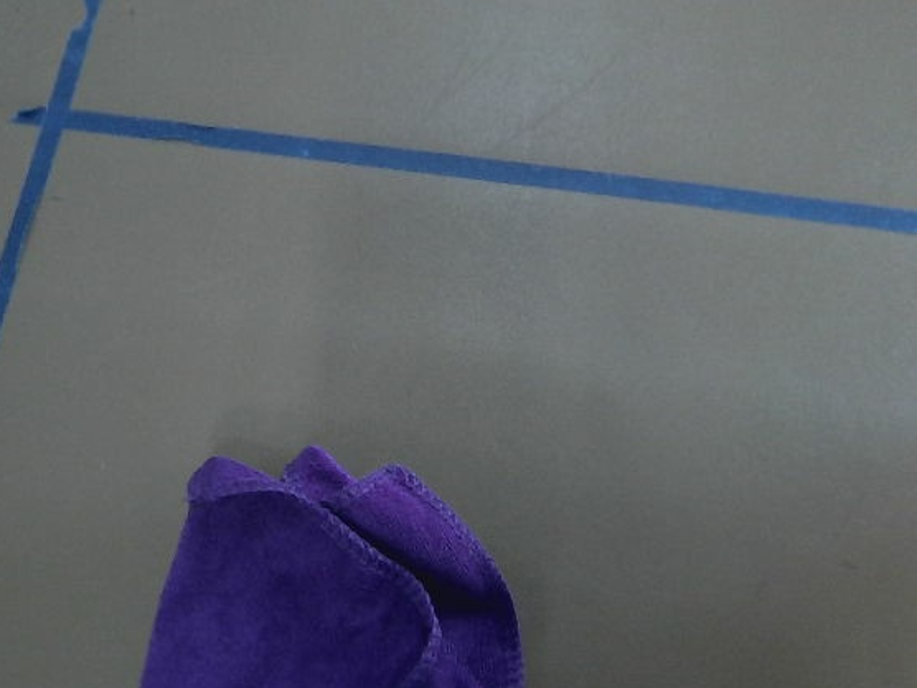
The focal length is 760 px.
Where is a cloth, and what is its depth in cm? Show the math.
Location: (340, 655)
Opposite edges: (155, 617), (515, 617)
Size in pixels = 515 − 155 = 360 px
Actual size ≈ 12.4 cm
Depth = focal length × actual size ÷ size in pixels = 760 × 12.4 ÷ 360 = 26.2 cm
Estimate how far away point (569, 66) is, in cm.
32.4
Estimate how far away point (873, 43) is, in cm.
32.0
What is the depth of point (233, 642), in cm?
26.1
